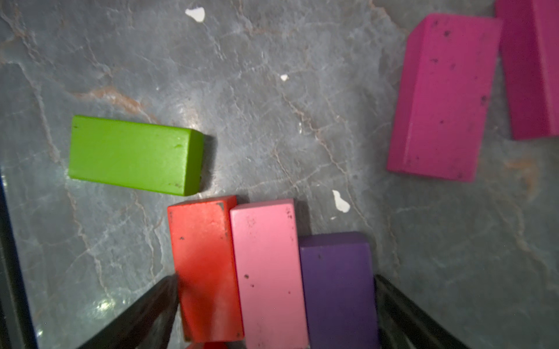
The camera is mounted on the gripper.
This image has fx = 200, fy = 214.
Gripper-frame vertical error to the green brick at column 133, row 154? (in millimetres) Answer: It's 55 millimetres up.
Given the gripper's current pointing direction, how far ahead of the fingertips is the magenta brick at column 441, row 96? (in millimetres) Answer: 21 millimetres ahead.
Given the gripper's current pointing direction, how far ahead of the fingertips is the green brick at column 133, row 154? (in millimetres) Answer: 22 millimetres ahead.
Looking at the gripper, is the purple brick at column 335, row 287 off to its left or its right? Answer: Right, I think.
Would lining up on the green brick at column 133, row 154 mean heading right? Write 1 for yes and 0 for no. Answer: 0
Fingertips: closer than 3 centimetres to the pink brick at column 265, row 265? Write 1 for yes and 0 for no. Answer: 1
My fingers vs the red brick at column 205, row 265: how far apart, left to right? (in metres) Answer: Approximately 0.03 metres to the left.
